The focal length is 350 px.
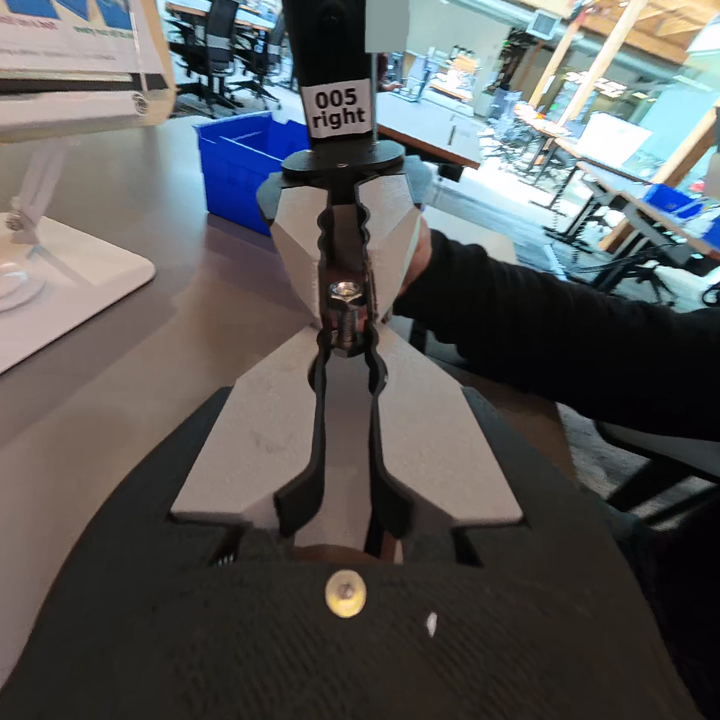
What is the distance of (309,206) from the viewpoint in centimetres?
16.3

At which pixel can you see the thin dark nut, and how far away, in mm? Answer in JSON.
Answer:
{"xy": [345, 343], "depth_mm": 128}

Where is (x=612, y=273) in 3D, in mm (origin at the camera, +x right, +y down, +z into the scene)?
(1964, -690, 2753)

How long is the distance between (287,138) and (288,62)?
548.4cm

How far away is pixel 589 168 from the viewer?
10.187 feet

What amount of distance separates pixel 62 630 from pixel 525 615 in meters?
0.065

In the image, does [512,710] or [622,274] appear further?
[622,274]

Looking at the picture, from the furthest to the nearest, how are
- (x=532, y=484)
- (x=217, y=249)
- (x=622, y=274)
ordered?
1. (x=622, y=274)
2. (x=217, y=249)
3. (x=532, y=484)

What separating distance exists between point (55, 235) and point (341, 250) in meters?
0.323

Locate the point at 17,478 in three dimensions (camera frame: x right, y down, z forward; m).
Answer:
(-0.194, 0.066, 0.191)

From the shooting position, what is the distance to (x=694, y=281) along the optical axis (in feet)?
11.283

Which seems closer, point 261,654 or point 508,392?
point 261,654

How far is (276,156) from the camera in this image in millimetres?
572

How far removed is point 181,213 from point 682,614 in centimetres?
68.4

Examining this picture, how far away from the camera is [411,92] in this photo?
2.920 m

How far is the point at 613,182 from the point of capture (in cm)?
273.6

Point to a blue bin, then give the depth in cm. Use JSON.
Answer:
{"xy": [240, 163], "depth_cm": 40.0}

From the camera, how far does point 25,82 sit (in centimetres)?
18.4

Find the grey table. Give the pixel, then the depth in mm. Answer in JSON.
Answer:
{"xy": [115, 364], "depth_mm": 259}

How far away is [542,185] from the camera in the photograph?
16.416 ft
